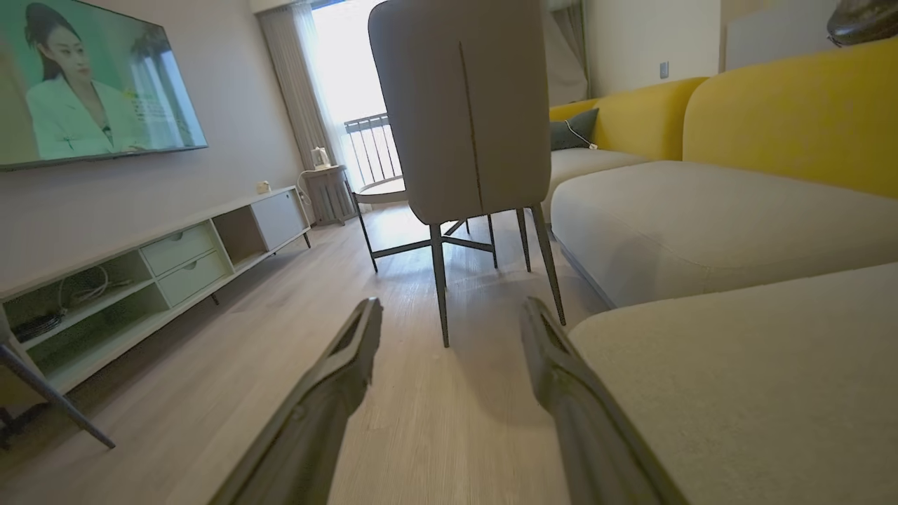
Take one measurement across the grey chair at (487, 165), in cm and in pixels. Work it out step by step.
True span ≈ 41.1 cm
Endpoints: (402, 175), (550, 158)
Span in the image = √((550 − 402)² + (175 − 158)²) = 149 px
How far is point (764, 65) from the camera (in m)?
1.14
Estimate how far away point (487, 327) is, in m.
1.19
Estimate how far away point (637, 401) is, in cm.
35.3
